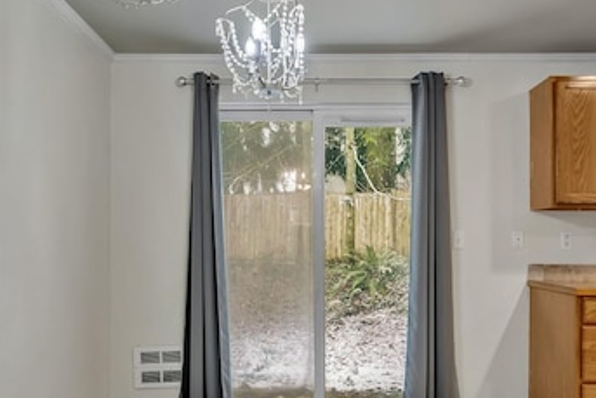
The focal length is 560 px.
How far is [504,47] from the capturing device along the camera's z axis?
11.9 ft

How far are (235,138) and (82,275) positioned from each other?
132 cm

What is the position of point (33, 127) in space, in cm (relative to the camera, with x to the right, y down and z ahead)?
(-123, -32, 289)

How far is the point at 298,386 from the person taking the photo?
3814 millimetres

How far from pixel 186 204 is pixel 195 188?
6.8 inches

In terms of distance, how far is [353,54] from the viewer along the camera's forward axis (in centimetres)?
389

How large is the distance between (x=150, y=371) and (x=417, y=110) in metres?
2.48

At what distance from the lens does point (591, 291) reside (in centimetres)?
289

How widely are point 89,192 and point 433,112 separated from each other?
220 cm

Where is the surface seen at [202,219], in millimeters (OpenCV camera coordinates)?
(-603, 146, 3754)

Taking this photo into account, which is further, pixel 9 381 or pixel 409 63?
pixel 409 63

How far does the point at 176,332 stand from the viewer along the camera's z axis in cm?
383

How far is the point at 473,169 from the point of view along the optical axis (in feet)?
12.2

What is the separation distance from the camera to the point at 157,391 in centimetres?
379

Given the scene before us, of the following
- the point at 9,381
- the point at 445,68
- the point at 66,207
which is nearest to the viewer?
the point at 9,381

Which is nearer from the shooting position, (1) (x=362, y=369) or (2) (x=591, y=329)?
(2) (x=591, y=329)

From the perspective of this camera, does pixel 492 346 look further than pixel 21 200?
Yes

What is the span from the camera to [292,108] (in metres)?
3.95

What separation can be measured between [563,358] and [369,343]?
130 centimetres

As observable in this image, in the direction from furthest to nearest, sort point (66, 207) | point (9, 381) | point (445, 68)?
point (445, 68) > point (66, 207) > point (9, 381)

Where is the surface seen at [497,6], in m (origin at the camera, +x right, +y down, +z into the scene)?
(1.08, -1.03, 3.04)

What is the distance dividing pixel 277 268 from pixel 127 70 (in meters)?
1.65

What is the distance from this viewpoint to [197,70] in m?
4.00
